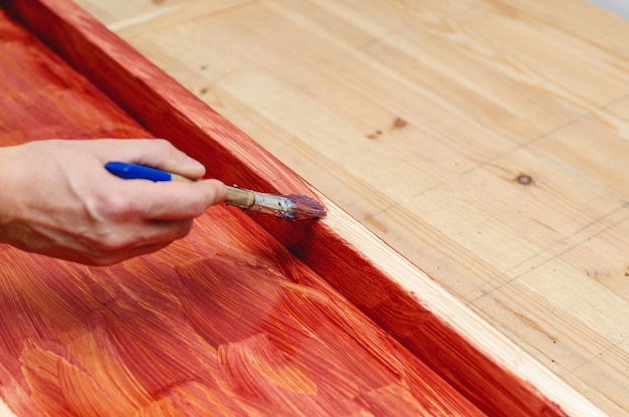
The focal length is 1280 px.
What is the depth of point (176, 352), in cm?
92.1
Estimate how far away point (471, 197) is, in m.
1.101
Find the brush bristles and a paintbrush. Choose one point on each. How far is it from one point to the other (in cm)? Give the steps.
Brush bristles: pixel (304, 208), depth ≈ 96.1 cm
Paintbrush: pixel (233, 194), depth ≈ 91.6 cm
Gap in the image plane ≈ 5.2 cm
Depth gap = 96.1 - 91.6 = 4.5 cm
Straight-line distance = √(gap in the image plane² + depth gap²) = √(5.2² + 4.5²) = 6.9 cm
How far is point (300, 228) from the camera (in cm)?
98.8
